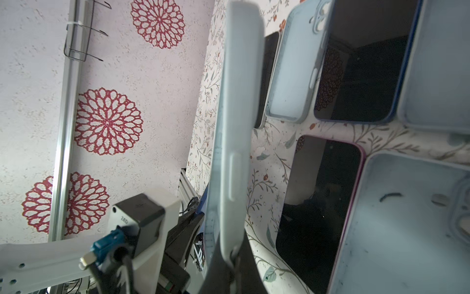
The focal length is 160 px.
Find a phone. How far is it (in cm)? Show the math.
Location: (327, 163)
Endpoints: (300, 277), (333, 140)
Apparent span = sqrt((333 - 300)**2 + (277 - 140)**2) = 141 px
True span ~ 14.6 cm
Depth = focal length * true span / apparent span = 160 * 14.6 / 141 = 16.6 cm
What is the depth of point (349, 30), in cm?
16.7
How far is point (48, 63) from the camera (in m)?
0.463
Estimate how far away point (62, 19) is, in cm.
46.1
